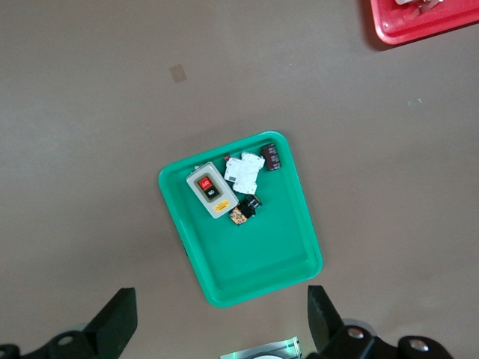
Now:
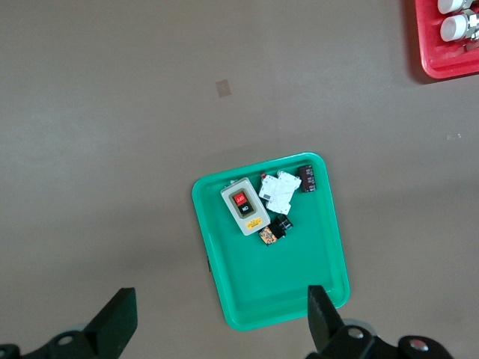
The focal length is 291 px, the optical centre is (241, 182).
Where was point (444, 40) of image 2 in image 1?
[398, 3]
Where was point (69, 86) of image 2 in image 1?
[20, 85]
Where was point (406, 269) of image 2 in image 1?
[376, 235]
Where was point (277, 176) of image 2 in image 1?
[240, 158]
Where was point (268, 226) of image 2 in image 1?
[237, 208]
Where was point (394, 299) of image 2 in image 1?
[366, 264]
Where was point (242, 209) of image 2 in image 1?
[208, 193]
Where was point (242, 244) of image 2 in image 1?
[213, 226]
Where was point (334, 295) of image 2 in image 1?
[308, 266]
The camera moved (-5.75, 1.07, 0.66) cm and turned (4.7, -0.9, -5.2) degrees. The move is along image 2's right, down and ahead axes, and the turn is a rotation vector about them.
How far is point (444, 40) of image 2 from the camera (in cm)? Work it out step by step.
In image 1: (398, 3)
Lens distortion: small
Without the rotation = (398, 3) rotated by (-4.7, 0.9, 5.2) degrees = (411, 47)
Shift in x = 411 − 444 = -33 px
Pixels from centre = 411 − 241 = 170 px
Depth = (focal length × move right − pixels from centre × move ahead) ÷ shift = (291 × (-5.75) − 170 × 0.66) ÷ (-33) = (-1673.25 − 112.2) ÷ (-33) = -1785.45 ÷ (-33) = 54.1 cm
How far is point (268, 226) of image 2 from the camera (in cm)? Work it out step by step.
In image 1: (237, 208)
Lens distortion: small
Without the rotation = (237, 208) rotated by (-4.7, 0.9, 5.2) degrees = (238, 232)
Shift in x = 238 − 268 = -30 px
Pixels from centre = 238 − 241 = -3 px
Depth = (focal length × move right − pixels from centre × move ahead) ÷ shift = (291 × (-5.75) − (-3) × 0.66) ÷ (-30) = (-1673.25 − (-1.98)) ÷ (-30) = -1671.27 ÷ (-30) = 55.7 cm
